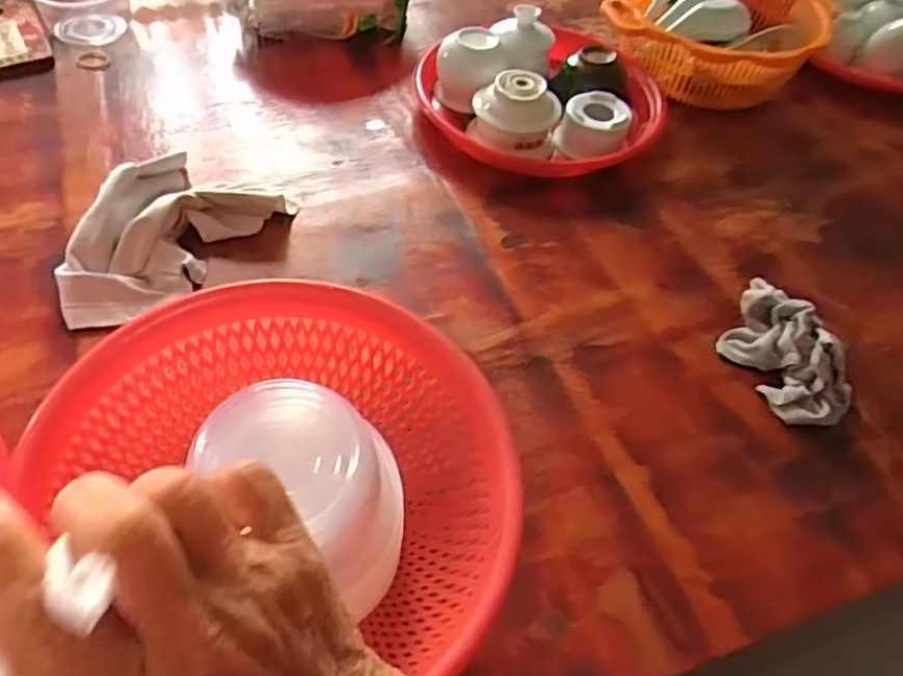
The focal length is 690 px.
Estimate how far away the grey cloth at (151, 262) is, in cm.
56.8
